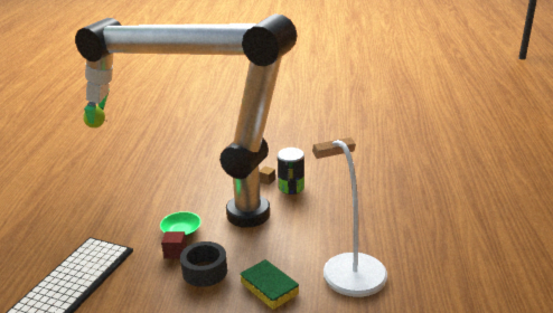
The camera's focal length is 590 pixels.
additional distance the can seen at 291,171 beyond the cube seen at 174,244: 0.22 m.
depth reading for the spot at 283,172: 1.59 m.
the keyboard seen at 67,286 camera depth: 1.28 m.
measured depth of the sponge seen at 269,284: 1.25 m.
more distant: the spot at 459,112 or the spot at 503,291: The spot at 459,112.
estimated 3D distance, the can seen at 291,171 to the sponge seen at 269,284: 0.41 m.
